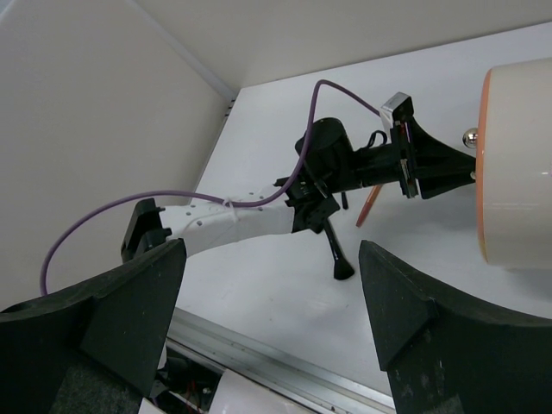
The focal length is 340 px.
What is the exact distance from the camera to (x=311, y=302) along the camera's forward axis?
2.066 ft

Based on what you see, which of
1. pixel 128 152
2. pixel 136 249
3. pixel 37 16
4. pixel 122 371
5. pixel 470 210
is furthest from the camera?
pixel 128 152

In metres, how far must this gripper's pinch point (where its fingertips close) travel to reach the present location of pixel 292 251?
0.56

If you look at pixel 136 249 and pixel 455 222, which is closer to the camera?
pixel 136 249

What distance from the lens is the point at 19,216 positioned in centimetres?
71.6

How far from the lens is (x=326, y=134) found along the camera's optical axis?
0.45m

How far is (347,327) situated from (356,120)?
17.63 inches

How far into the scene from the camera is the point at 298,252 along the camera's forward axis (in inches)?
27.38

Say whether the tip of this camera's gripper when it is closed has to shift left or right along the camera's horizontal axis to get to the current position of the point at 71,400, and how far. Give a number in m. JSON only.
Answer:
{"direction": "left", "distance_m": 0.042}

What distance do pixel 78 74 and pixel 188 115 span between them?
308 millimetres

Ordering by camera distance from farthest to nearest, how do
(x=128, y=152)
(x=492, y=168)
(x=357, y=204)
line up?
(x=128, y=152)
(x=357, y=204)
(x=492, y=168)

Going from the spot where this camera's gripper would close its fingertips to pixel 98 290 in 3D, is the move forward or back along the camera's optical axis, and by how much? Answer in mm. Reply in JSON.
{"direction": "back", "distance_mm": 62}

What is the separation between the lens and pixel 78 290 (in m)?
0.09

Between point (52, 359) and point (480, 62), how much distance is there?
31.16 inches

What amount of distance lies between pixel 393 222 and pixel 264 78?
64.3 centimetres

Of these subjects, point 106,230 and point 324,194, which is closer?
point 324,194

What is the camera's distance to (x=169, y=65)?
3.191ft

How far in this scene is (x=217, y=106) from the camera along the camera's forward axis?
1.11m

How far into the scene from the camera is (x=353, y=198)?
67.9cm

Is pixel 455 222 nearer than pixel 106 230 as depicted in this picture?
Yes

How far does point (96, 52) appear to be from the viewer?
0.82 m

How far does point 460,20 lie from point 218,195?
2.232 ft

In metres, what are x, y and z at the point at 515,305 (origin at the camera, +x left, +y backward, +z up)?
(-0.317, -0.457, -0.138)

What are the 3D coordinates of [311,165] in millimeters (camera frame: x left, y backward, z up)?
(-38, -462, 54)

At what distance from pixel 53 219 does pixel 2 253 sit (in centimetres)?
11.4

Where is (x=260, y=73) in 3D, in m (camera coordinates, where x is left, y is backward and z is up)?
(0.068, -1.009, 0.391)

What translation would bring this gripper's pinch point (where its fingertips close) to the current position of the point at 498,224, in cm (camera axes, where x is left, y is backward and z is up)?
(-21.9, -18.2, -0.1)
